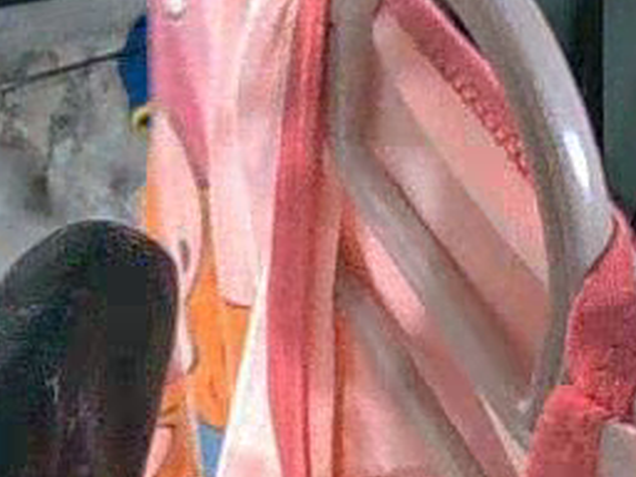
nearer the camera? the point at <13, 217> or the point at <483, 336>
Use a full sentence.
When the point at <13, 217> and the point at <483, 336> are compared by distance to the camera, the closer is the point at <483, 336>.
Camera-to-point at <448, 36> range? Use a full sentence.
The picture puts the point at <448, 36> at a depth of 164 millimetres.
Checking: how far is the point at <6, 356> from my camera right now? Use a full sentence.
The picture puts the point at <6, 356> at a depth of 73 millimetres.
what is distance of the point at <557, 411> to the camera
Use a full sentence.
The point at <557, 411> lies at roughly 126 millimetres from the camera.
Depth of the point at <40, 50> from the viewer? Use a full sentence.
The z-distance from the camera to the point at <40, 50> is 1131 millimetres.
